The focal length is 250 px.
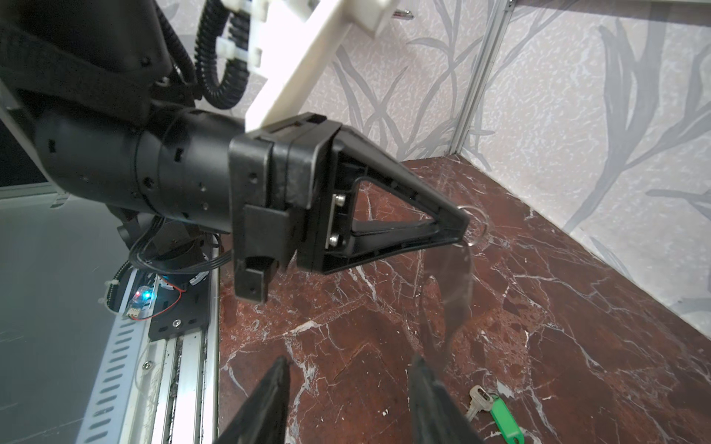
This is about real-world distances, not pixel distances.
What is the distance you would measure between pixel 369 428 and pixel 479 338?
198mm

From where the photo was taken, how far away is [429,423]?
7.1 cm

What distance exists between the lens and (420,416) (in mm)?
80

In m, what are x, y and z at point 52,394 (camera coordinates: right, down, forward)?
(-0.331, 0.180, 0.281)

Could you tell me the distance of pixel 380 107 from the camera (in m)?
0.70

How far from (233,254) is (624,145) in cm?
70.6

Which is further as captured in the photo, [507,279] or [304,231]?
[507,279]

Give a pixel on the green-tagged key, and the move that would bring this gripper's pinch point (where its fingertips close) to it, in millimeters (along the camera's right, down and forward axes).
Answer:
[496, 411], offset (181, 159, 204)

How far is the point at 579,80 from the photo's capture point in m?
0.52

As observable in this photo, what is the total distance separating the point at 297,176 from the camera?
0.08 metres

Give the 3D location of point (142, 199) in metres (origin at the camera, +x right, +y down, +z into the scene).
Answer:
(-0.097, -0.011, 0.119)

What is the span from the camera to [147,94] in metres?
0.11

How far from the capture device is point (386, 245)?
13.1 cm

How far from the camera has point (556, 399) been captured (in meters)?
0.32

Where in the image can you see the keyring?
(476, 225)

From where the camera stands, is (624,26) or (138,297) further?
(624,26)

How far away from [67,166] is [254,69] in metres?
0.10

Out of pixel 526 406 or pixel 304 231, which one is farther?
pixel 526 406

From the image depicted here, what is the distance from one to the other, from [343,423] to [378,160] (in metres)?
0.29
